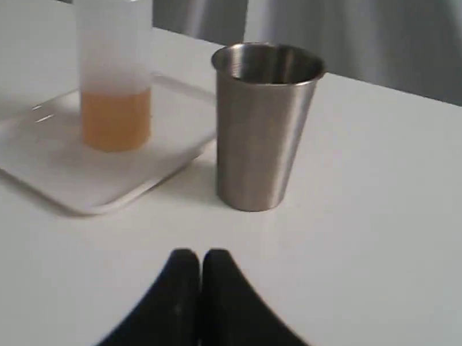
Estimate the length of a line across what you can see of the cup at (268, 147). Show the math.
Actual size ≈ 14.0 cm
Edges: (268, 43), (268, 209)
Apparent size = 209 − 43 = 166 px
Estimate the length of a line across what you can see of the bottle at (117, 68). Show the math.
Actual size ≈ 6.7 cm
Edges: (79, 68), (151, 68)
Apparent size = 151 − 79 = 72 px
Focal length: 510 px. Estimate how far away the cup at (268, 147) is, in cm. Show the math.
Distance from the camera = focal length × actual size / apparent size = 510 × 14.0 / 166 = 43.0 cm
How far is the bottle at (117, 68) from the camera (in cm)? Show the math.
Distance from the camera = focal length × actual size / apparent size = 510 × 6.7 / 72 = 47.5 cm
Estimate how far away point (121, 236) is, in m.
0.401
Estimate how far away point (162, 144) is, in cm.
52.8
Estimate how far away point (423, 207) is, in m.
0.475
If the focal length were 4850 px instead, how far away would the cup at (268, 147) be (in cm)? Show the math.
Distance from the camera = focal length × actual size / apparent size = 4850 × 14.0 / 166 = 409.0 cm
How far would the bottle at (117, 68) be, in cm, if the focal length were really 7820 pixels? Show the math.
Distance from the camera = focal length × actual size / apparent size = 7820 × 6.7 / 72 = 727.7 cm
